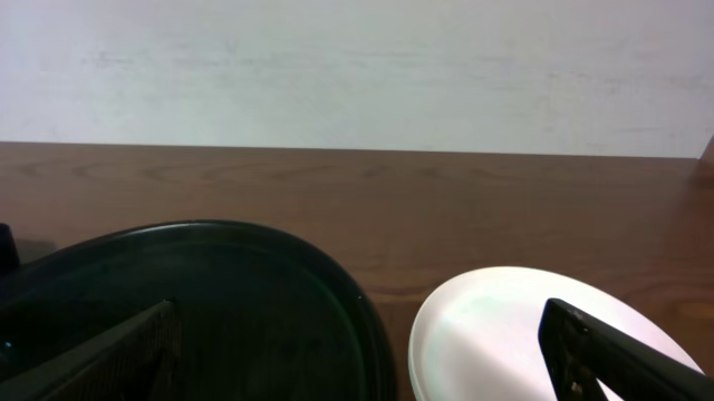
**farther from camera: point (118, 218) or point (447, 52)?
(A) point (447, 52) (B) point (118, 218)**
A

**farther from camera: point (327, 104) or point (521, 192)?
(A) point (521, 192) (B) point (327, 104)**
B

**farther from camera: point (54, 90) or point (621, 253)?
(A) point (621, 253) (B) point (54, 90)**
B

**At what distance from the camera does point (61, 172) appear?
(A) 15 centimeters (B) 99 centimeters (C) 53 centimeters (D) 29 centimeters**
C

